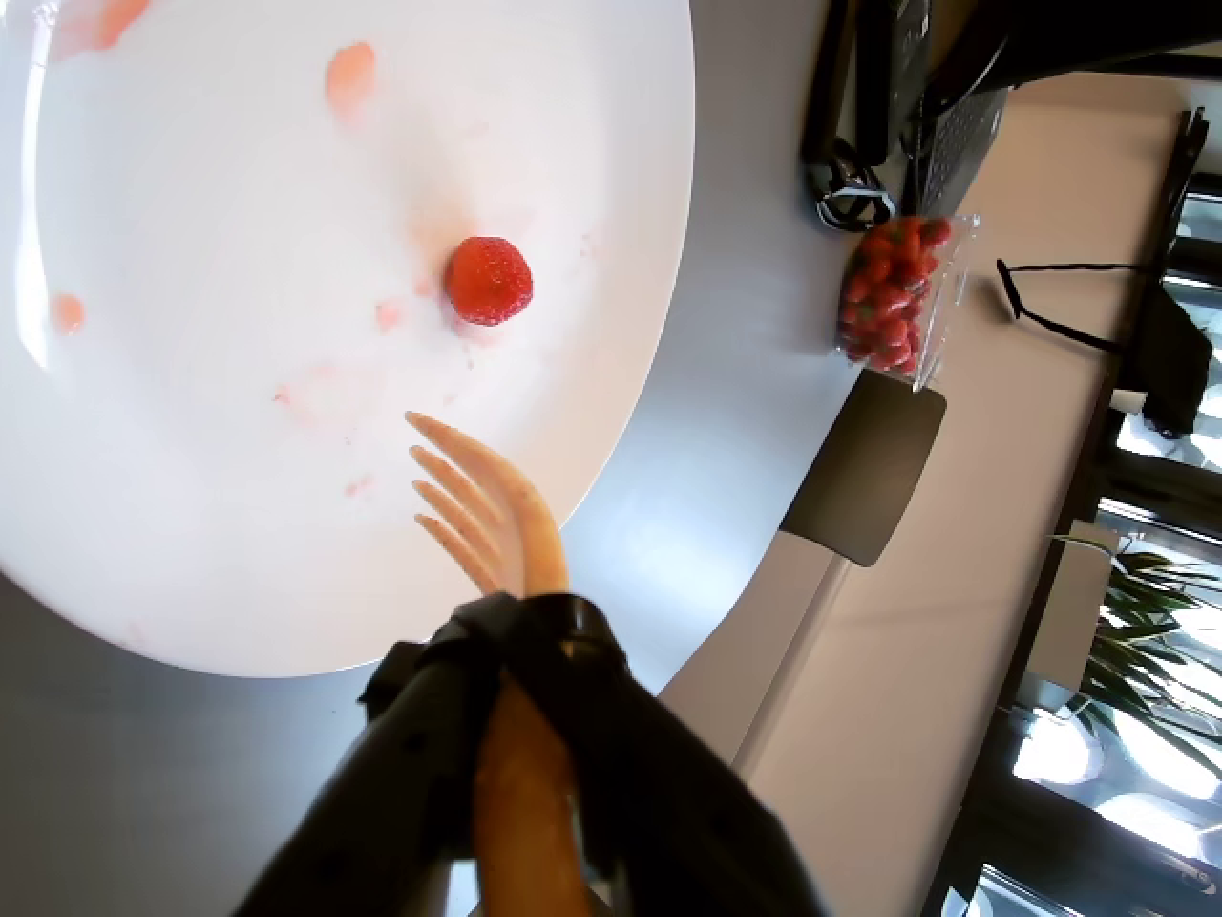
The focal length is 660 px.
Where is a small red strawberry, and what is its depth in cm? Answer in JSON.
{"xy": [491, 281], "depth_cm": 20.8}
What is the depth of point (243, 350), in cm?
16.4
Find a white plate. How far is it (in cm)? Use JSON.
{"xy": [193, 480], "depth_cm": 16.3}
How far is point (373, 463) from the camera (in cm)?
20.8
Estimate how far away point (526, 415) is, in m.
0.265
